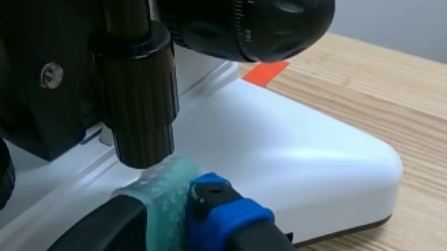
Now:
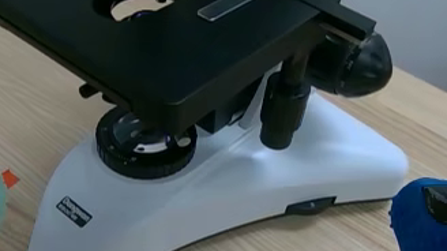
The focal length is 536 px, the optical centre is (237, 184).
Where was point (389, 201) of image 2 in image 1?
[383, 225]
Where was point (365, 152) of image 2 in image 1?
[328, 154]
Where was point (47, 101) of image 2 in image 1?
out of view
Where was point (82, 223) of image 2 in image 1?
out of view
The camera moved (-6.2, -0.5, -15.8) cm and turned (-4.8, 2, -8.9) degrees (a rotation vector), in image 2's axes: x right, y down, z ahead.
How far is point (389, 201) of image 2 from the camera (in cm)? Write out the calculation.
Same point in image 1: (383, 225)
Lens distortion: small
With the camera's turn undone = (383, 225) rotated by (4.8, -2, 8.9) degrees = (358, 200)
Disparity in x = 358 − 389 = -31 px
Pixels from centre = 358 − 237 = 121 px
Depth = (focal length × move right − pixels from centre × move ahead) ÷ disparity = (536 × (-6.2) − 121 × (-15.8)) ÷ (-31) = (-3323.2 − (-1911.8)) ÷ (-31) = -1411.4 ÷ (-31) = 45.5 cm
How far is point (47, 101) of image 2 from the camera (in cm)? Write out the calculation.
Same point in image 1: out of view, so can't triangulate
Depth ≈ 47.9 cm
